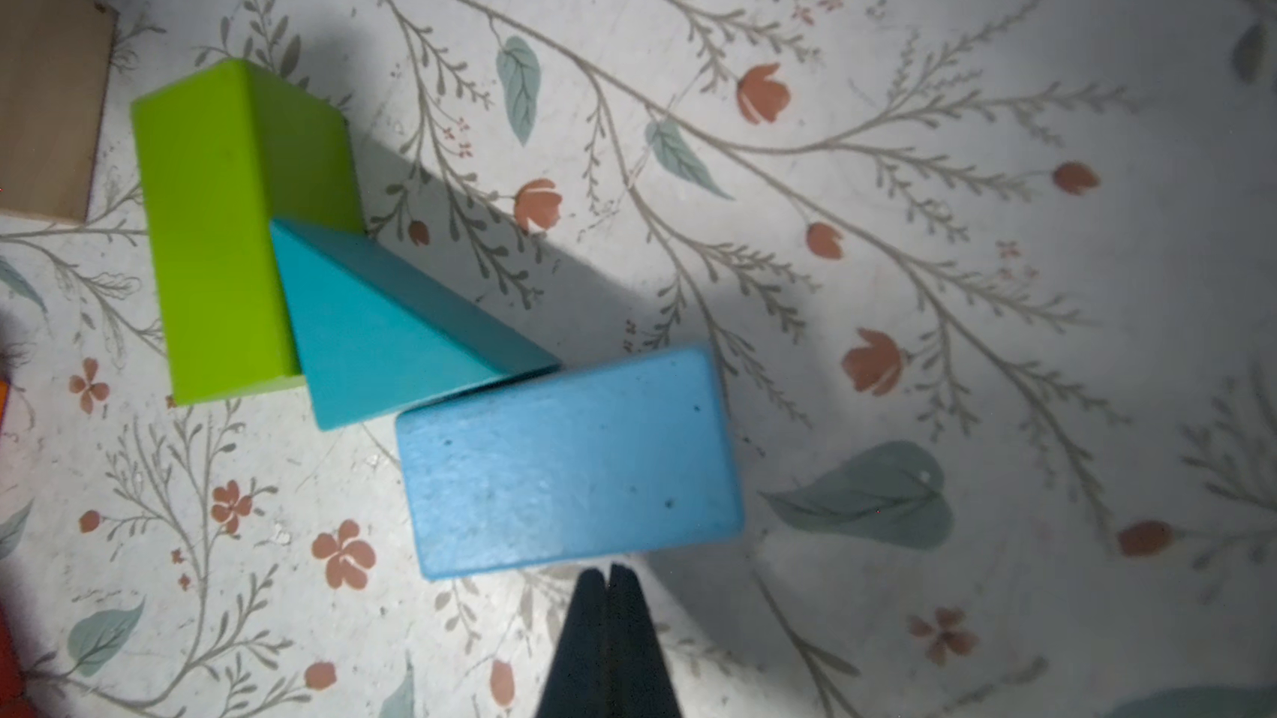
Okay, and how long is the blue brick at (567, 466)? 56 millimeters
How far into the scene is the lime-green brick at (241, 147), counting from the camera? 98 millimeters
